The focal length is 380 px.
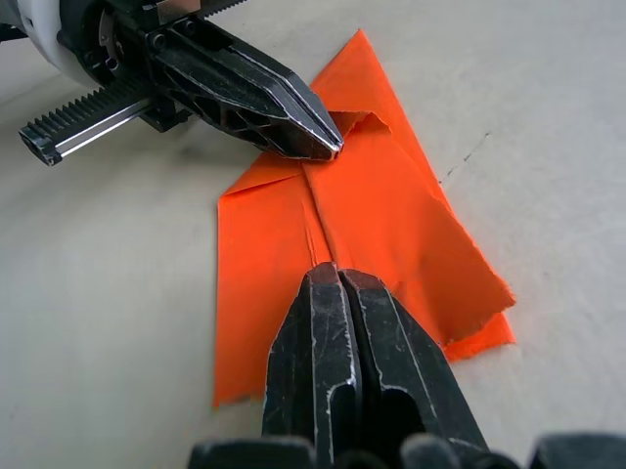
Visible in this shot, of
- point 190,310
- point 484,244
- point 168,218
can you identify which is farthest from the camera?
point 168,218

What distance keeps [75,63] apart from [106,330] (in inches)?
4.08

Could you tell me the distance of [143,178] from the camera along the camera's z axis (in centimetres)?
17.4

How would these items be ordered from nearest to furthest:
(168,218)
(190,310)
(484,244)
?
(484,244), (190,310), (168,218)

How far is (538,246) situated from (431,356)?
2.18 inches

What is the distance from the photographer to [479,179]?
0.380 feet

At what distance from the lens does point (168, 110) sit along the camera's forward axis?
0.502ft

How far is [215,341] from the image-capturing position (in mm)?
116

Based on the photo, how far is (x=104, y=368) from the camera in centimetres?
12.3

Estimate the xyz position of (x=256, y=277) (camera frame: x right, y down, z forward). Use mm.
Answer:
(-18, 14, 123)

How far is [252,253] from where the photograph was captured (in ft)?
0.422

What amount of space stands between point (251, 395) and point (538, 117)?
11.8 cm

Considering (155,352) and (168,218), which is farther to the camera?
(168,218)

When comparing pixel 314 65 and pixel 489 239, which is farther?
pixel 314 65

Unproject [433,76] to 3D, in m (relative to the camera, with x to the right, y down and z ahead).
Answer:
(0.045, -0.058, 0.143)

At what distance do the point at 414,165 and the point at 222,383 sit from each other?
0.287ft

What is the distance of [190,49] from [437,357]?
0.124 m

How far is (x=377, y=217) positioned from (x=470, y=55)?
0.077 metres

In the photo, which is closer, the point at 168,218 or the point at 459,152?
the point at 459,152

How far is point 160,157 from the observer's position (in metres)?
0.178

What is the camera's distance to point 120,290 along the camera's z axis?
14.1cm

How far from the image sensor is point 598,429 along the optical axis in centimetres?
7.7

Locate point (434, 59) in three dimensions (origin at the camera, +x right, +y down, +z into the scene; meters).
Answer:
(0.047, -0.067, 0.147)
